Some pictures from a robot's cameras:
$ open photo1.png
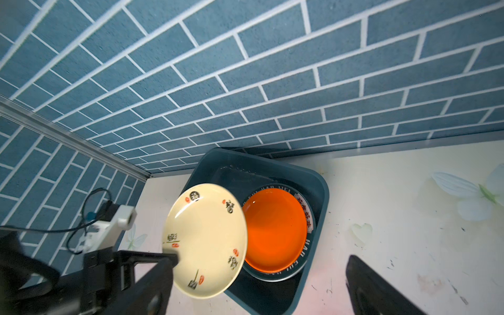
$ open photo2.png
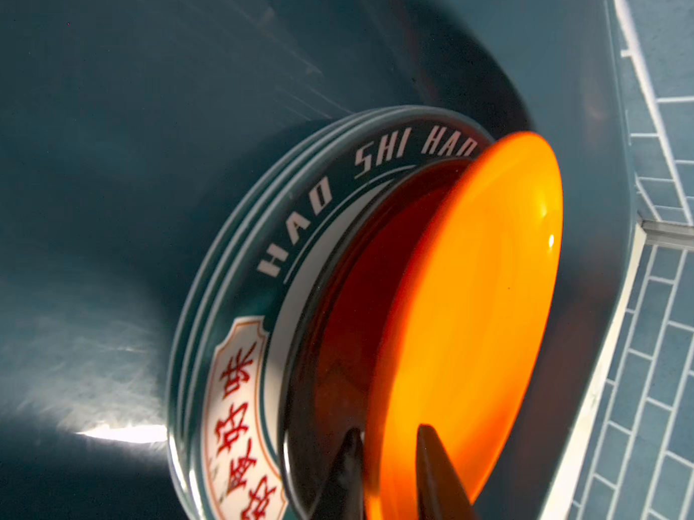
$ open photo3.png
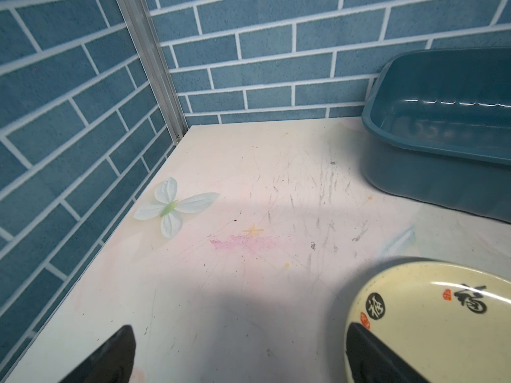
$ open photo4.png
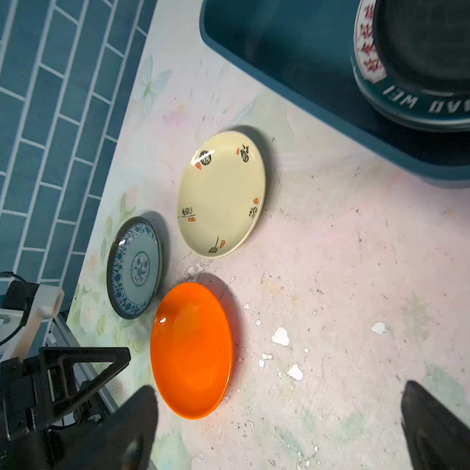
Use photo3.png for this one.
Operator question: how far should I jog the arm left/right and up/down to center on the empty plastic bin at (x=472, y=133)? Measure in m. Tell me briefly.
The move is 0.294 m right and 0.037 m up.
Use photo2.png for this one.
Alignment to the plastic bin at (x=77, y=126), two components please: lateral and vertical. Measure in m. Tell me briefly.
Approximately 0.077 m left and 0.073 m up.
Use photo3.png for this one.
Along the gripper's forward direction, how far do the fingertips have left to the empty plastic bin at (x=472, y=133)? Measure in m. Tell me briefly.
0.219 m in the pointing direction.
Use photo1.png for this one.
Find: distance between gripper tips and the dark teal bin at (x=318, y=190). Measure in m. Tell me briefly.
The gap is 0.282 m.
